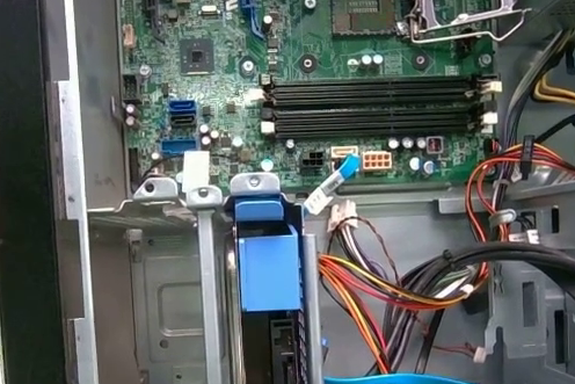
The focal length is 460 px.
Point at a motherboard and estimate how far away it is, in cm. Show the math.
Position in the image: (286, 73)
Edges: (123, 82), (488, 82)
Apparent size = 488 - 123 = 365 px
Physical size ≈ 23.1 cm
Distance from the camera = focal length * physical size / apparent size = 460 * 23.1 / 365 = 29.1 cm
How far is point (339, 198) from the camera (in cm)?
31.0
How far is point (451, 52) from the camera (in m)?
0.301
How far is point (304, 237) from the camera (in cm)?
17.0
